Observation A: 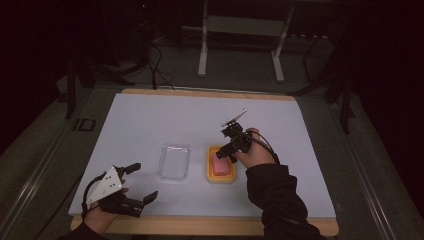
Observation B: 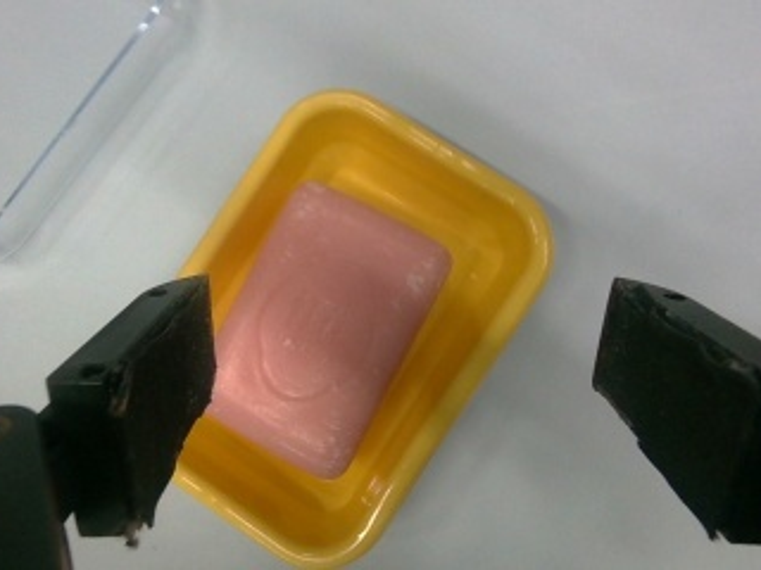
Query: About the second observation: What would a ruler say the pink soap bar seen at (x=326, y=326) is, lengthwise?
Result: 0.075 meters.
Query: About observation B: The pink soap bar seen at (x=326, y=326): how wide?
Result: 0.050 meters.
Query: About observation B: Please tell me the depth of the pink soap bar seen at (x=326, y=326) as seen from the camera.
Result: 0.146 meters.
